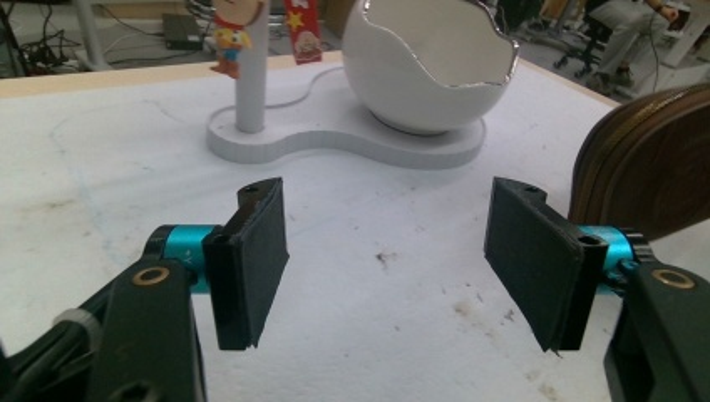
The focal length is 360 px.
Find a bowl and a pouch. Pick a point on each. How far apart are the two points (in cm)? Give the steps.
Bowl: at (431, 57), depth: about 33.5 cm
Pouch: at (650, 164), depth: about 19.2 cm
Offset in the image plane: about 14.3 cm
Depth offset = 33.5 - 19.2 = 14.3 cm
Total distance = sqrt(offset in the image plane^2 + depth offset^2) = sqrt(14.3^2 + 14.3^2) = 20.2 cm
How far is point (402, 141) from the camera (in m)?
0.287
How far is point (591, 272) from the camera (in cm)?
7.1
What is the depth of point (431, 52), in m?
0.334
